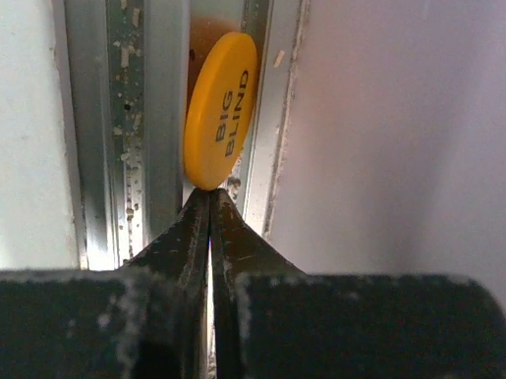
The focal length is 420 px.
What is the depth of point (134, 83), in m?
0.110
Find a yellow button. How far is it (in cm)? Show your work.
Position in the image: (223, 101)
Endpoints: (201, 187), (239, 34)
Span in the image = √((239 − 201)² + (187 − 34)²) = 158 px
Actual span ≈ 4.5 cm
Distance from the camera = focal length × actual span / span in the image = 420 × 4.5 / 158 = 12.0 cm
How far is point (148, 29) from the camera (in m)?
0.099
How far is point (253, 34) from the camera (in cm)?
13.3
